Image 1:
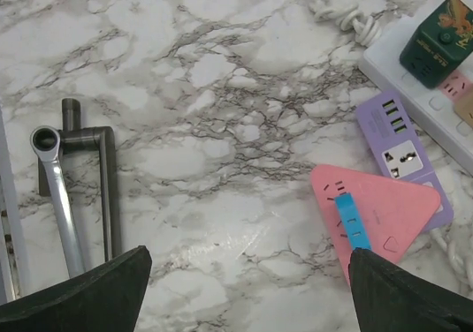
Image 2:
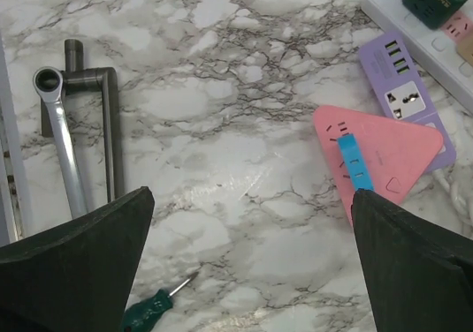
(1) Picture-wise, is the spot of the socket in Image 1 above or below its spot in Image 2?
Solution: Below.
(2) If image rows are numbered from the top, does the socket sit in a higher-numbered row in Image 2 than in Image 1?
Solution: No.
